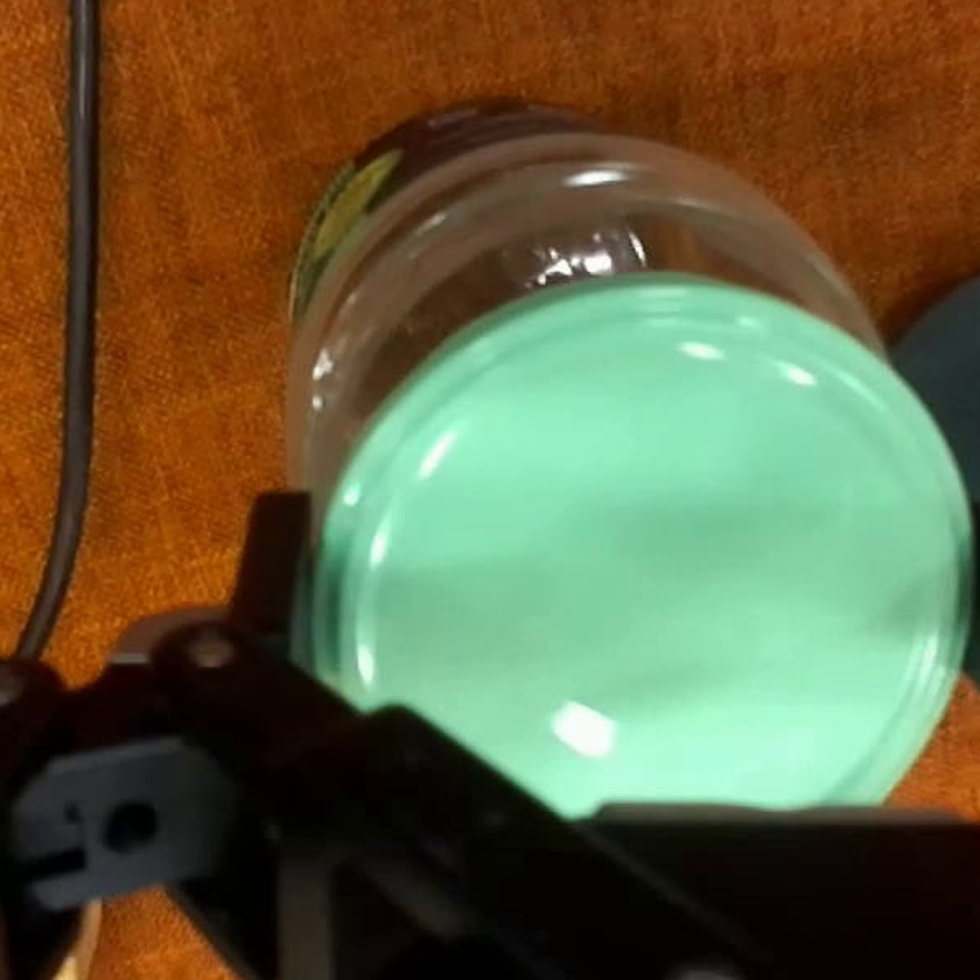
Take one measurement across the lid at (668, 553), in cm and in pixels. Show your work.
True size ≈ 8.1 cm
Endpoints: (385, 405), (945, 699)
Apparent size = √((945 - 385)² + (699 - 405)²) = 632 px
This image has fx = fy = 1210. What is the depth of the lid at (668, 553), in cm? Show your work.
Distance from the camera = focal length × true size / apparent size = 1210 × 8.1 / 632 = 15.5 cm
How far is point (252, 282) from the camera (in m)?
0.257
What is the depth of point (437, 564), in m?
0.148
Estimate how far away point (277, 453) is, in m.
0.268
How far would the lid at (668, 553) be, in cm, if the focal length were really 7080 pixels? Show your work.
Distance from the camera = focal length × true size / apparent size = 7080 × 8.1 / 632 = 90.7 cm
